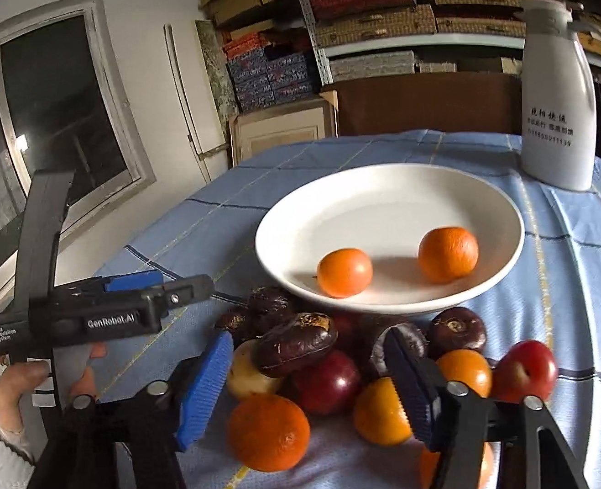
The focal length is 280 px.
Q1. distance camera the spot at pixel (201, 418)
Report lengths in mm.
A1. 75 millimeters

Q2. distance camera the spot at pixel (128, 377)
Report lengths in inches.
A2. 7.8 inches

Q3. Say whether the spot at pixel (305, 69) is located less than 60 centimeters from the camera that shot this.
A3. No

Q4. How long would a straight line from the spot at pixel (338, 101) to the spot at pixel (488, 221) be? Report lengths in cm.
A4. 114.4 centimeters

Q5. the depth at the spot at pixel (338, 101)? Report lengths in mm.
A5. 1181 millimeters

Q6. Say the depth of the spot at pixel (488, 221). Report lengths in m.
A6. 0.234 meters

